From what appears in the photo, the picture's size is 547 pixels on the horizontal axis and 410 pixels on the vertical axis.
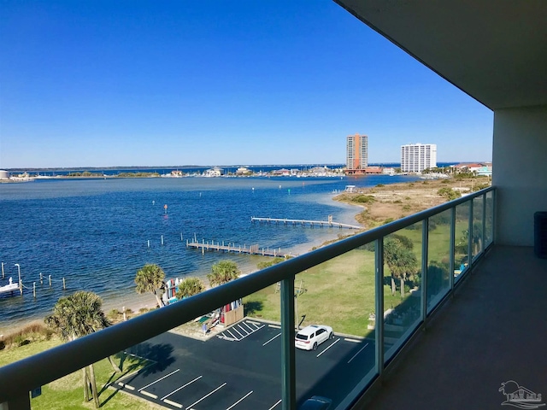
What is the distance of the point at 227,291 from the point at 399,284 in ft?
5.98

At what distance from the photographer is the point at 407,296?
2836mm

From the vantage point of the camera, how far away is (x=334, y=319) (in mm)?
1879

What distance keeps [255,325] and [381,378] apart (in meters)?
1.29

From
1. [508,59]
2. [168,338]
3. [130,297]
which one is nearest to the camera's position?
[168,338]

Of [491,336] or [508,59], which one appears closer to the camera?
[491,336]

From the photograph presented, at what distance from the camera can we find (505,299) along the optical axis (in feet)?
12.6

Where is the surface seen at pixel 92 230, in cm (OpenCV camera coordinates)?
(-2507, 350, 5328)

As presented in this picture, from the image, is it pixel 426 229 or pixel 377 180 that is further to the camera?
pixel 377 180

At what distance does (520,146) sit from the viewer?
641cm

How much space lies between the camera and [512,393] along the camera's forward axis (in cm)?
222

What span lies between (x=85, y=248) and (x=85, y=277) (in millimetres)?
9770

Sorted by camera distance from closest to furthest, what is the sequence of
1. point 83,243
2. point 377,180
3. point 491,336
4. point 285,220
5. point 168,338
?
point 168,338 → point 491,336 → point 83,243 → point 285,220 → point 377,180

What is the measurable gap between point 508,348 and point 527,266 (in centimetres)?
281

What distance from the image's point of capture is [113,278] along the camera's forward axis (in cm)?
3647

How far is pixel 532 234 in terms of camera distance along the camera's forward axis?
628cm

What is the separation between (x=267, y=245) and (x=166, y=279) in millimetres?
14436

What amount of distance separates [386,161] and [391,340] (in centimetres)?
7682

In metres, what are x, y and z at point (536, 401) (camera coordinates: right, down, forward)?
(1.45, 1.09, 2.12)

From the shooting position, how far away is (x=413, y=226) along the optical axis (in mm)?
2840

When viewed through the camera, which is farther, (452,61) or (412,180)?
(412,180)

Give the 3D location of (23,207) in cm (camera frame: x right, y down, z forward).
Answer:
(-4267, 36, 6556)

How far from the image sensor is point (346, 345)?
1980mm
